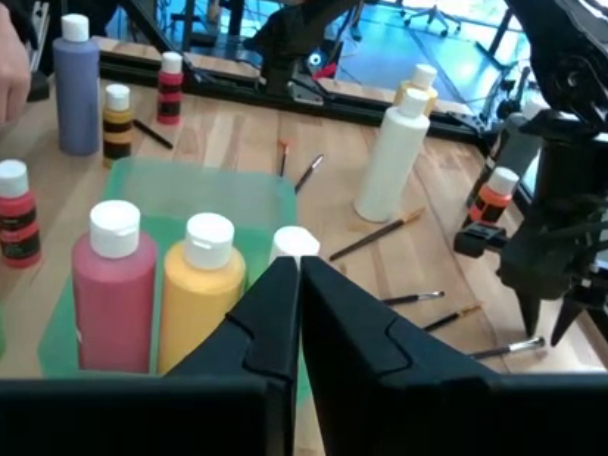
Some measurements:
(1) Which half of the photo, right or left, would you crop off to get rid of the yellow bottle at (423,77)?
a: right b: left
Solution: a: right
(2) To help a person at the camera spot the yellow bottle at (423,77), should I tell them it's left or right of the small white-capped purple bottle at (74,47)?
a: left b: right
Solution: b: right
